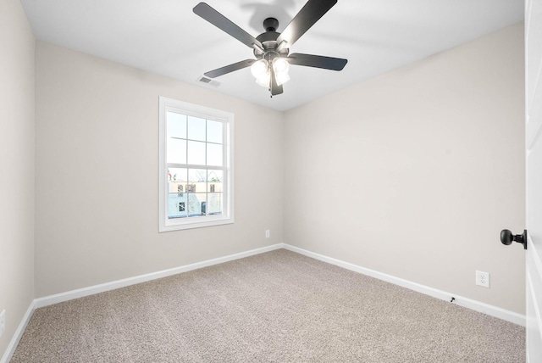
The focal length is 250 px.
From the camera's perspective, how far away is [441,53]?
8.01 ft

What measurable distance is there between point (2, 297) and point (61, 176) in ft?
3.88

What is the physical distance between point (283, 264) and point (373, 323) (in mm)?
1603

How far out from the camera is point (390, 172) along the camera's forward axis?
285cm

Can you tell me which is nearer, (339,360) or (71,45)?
(339,360)

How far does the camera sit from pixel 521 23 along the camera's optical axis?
6.53ft

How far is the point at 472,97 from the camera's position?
7.39ft

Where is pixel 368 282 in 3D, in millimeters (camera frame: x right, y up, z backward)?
(1131, -1161, -2865)

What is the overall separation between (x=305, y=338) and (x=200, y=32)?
2.64 meters

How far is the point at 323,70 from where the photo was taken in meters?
2.86

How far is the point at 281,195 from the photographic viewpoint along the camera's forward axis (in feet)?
14.1

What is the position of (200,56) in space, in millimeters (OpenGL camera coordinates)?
(-731, 1291, -2561)

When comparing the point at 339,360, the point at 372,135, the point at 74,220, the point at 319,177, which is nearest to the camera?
the point at 339,360

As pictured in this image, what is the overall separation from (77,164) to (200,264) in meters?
1.81

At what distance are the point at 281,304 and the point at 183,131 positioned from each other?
7.98 ft

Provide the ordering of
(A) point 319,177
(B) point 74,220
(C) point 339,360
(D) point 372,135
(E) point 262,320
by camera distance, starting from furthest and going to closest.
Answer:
(A) point 319,177 > (D) point 372,135 > (B) point 74,220 > (E) point 262,320 > (C) point 339,360

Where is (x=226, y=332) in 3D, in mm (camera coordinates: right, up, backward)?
(-344, -1163, -1917)

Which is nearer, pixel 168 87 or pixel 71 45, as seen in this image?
pixel 71 45

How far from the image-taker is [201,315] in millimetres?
2148

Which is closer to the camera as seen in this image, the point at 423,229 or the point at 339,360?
the point at 339,360

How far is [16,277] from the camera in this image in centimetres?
180

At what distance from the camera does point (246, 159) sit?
12.6ft

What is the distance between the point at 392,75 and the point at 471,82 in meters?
0.79
